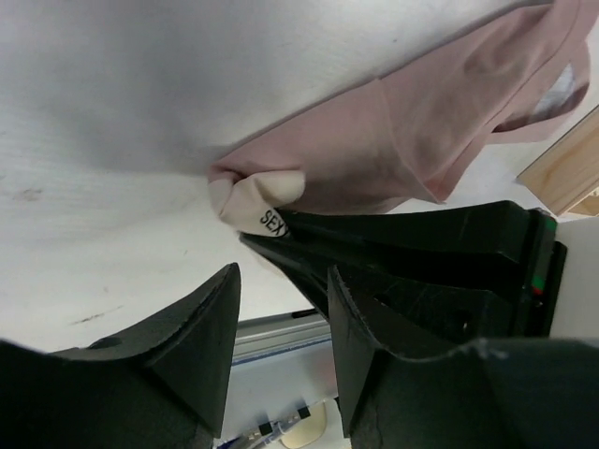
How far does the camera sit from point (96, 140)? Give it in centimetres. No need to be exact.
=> 13 cm.
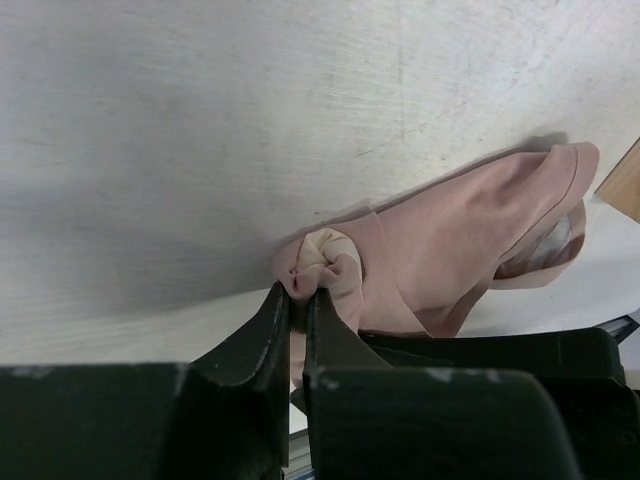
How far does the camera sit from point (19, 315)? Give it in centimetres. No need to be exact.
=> 11 cm.
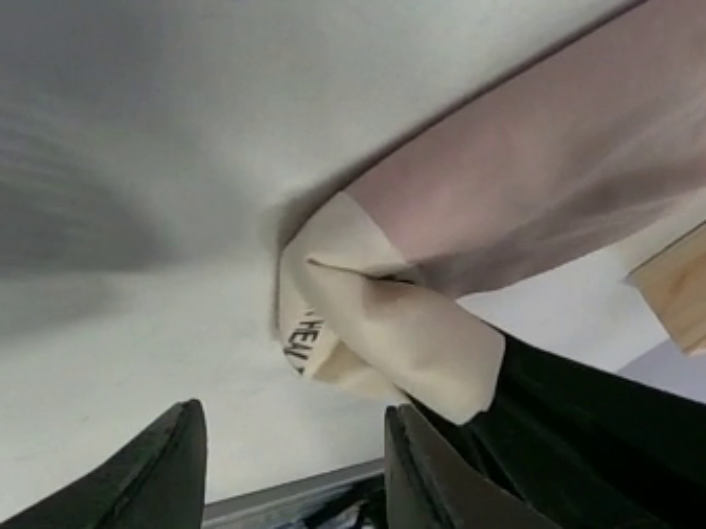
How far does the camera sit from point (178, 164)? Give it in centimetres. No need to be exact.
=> 13 cm.
